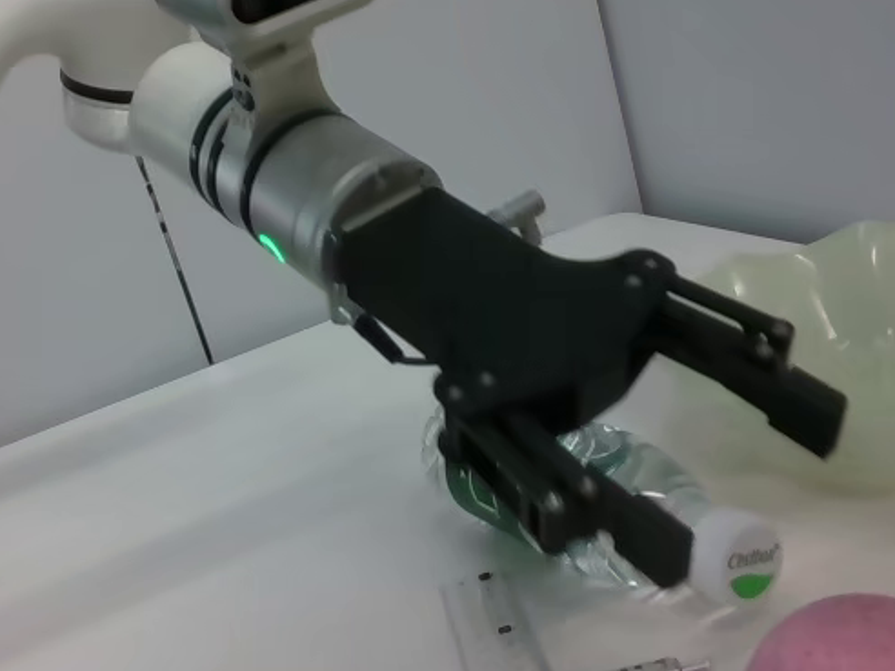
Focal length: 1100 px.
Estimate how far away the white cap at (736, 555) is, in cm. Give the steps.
Physical span: about 3.2 cm
Endpoints: (731, 605), (741, 511)
Apparent span = sqrt((741 - 731)^2 + (605 - 511)^2) = 95 px
Distance from the camera = focal length * physical span / apparent span = 1100 * 3.2 / 95 = 37.1 cm
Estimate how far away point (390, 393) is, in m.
0.71
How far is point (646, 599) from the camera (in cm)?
43.2
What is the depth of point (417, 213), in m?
0.36
